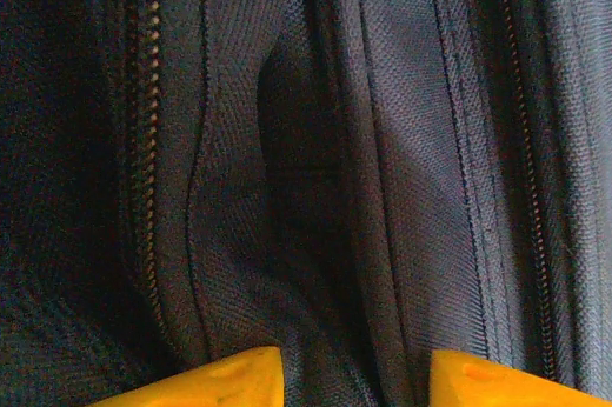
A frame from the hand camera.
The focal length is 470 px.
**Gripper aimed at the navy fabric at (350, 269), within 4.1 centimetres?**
Yes.

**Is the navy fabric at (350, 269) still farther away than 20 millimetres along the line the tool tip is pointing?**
No.

